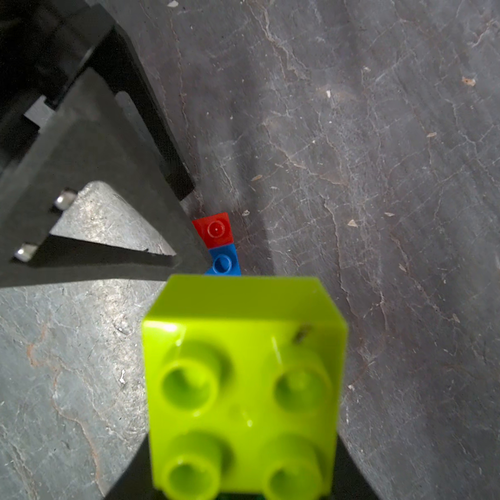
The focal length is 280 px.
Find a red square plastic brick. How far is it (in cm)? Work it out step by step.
Location: (212, 226)
Opposite edges: (209, 216), (217, 246)
Size in the image = √((217 − 209)² + (246 − 216)²) = 31 px
Physical size ≈ 1.6 cm
Distance from the camera = focal length × physical size ÷ size in the image = 280 × 1.6 ÷ 31 = 14.5 cm
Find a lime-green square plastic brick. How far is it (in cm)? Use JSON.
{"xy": [243, 341], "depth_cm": 5.1}
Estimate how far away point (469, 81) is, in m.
0.178
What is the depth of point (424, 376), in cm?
18.2
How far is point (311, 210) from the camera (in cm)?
17.6
